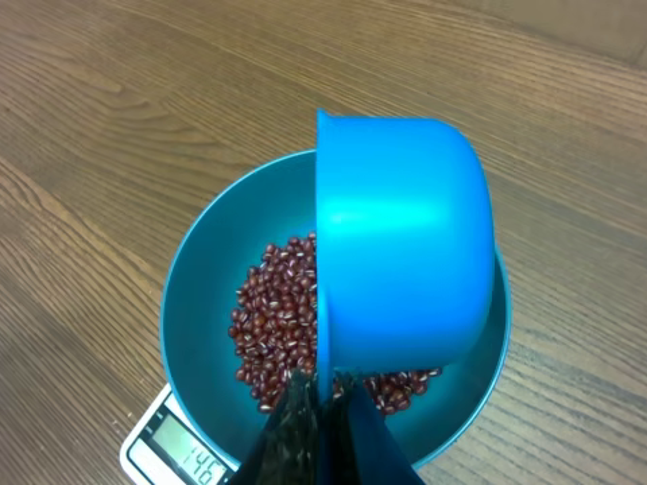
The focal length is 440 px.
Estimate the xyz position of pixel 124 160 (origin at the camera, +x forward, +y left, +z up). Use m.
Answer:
(0.395, 0.178, 0.073)

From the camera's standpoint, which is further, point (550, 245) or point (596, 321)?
point (550, 245)

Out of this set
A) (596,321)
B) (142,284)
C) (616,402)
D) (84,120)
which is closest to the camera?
(616,402)

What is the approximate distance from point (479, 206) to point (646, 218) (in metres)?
0.273

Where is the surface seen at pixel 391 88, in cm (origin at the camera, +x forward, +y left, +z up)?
(38.9, -6.1, 13.8)

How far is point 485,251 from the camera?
0.365ft

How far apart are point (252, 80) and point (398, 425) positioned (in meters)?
0.331

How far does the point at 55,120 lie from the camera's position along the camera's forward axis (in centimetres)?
43.0

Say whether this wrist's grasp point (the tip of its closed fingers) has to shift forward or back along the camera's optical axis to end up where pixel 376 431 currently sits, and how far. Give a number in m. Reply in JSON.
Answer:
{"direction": "back", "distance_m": 0.027}

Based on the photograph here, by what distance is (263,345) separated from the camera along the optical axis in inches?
9.78

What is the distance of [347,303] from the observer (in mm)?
107

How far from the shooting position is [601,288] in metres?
0.289

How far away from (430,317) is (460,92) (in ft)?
1.048

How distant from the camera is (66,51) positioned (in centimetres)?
47.2

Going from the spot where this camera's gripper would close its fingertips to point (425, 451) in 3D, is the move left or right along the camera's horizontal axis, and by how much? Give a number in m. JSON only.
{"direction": "right", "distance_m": 0.039}

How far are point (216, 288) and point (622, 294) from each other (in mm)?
265

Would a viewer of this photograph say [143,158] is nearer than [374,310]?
No

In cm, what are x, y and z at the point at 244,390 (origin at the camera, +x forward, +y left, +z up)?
(24.5, 4.4, -8.2)

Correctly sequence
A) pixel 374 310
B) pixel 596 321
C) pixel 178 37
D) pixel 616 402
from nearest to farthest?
1. pixel 374 310
2. pixel 616 402
3. pixel 596 321
4. pixel 178 37

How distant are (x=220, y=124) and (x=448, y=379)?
29.3 cm

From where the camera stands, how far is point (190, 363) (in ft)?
0.730

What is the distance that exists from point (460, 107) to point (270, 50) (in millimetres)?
194

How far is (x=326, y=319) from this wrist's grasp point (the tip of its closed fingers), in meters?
0.019

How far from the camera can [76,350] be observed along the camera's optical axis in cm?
32.5

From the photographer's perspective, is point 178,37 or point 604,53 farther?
point 178,37

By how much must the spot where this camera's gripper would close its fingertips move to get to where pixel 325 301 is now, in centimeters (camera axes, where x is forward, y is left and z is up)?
(1.1, 0.2, 2.0)

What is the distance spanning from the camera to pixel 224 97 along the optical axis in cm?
41.2
